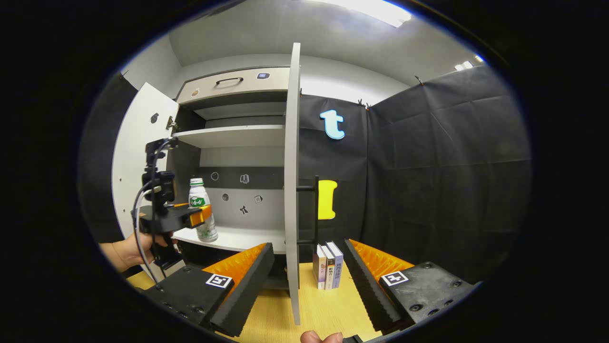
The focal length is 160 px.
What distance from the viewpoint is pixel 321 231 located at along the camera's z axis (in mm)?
1048

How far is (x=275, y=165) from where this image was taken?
749 mm

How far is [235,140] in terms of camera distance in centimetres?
58.2

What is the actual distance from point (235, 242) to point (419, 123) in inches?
46.70

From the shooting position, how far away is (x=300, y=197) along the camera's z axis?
1.033 metres

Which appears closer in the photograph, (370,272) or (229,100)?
(370,272)

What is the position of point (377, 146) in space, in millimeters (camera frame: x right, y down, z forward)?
(546, -249, 1061)

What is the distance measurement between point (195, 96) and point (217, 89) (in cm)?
9.6

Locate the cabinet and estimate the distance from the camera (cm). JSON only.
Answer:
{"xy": [238, 138], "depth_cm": 56.1}

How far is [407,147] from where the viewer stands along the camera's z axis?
31.39 inches

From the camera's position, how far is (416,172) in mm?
728

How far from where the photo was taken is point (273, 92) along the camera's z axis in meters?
0.466

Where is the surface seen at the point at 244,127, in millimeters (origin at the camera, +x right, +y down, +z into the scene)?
(-205, -181, 461)

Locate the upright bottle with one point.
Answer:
(207, 230)

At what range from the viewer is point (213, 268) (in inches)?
3.05

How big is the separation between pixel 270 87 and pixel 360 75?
2.375 m

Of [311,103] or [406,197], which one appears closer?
[406,197]

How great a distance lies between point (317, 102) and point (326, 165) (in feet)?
1.957

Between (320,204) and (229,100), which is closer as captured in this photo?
(229,100)
